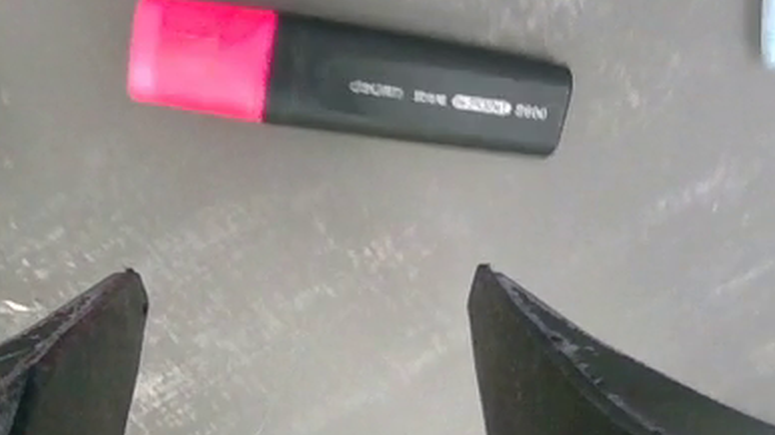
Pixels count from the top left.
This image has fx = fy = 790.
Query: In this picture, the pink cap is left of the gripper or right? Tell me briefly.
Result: In the photo, the pink cap is found to the left of the gripper.
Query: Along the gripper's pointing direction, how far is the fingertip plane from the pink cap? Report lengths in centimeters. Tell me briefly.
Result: The axial distance from the jaws to the pink cap is 6.2 centimetres.
